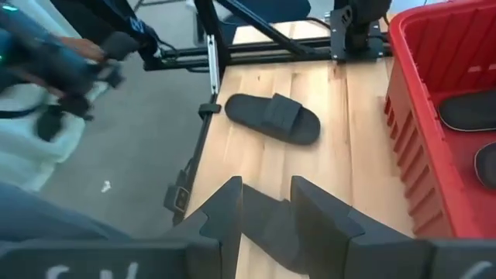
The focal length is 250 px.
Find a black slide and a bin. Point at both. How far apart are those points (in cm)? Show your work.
Black slide: at (276, 116), depth ≈ 55.6 cm
Bin: at (442, 33), depth ≈ 42.7 cm
Gap in the image plane ≈ 30.0 cm
Depth gap = 55.6 − 42.7 = 12.9 cm
Distance = √(gap in the image plane² + depth gap²) = √(30.0² + 12.9²) = 32.7 cm
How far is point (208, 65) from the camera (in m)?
0.78
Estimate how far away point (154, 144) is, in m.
1.86
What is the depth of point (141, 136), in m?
1.94
